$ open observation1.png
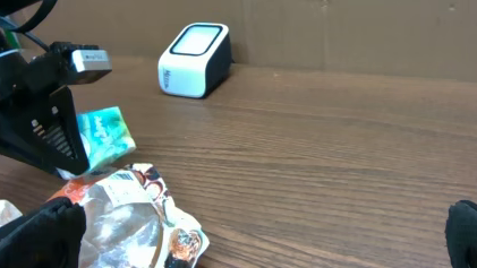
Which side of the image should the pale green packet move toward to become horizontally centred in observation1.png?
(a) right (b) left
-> a
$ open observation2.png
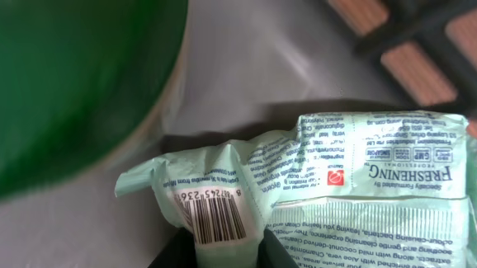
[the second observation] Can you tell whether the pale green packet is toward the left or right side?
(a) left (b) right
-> b
